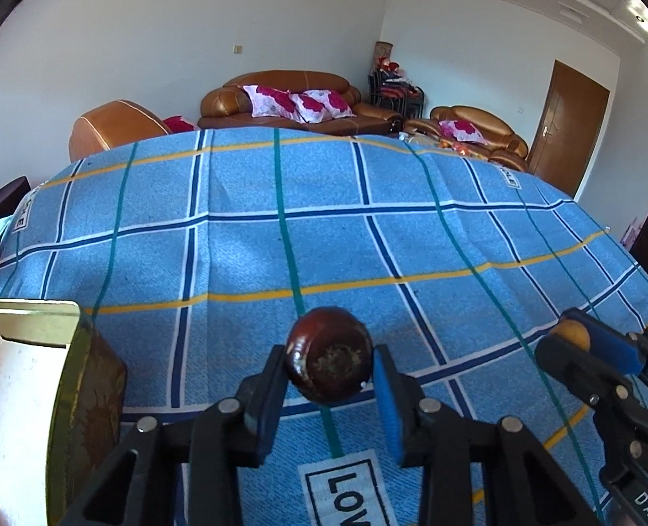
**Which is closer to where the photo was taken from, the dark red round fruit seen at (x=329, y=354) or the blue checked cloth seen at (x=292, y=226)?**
The dark red round fruit

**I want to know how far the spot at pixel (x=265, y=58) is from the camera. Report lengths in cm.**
About 222.1 cm

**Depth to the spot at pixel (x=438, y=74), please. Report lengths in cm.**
About 306.2 cm

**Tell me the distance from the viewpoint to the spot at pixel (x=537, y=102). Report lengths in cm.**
About 243.9 cm

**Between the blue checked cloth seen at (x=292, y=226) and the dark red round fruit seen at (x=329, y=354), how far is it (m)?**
About 0.143 m

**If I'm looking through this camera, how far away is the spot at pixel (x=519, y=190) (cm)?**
About 30.6 cm

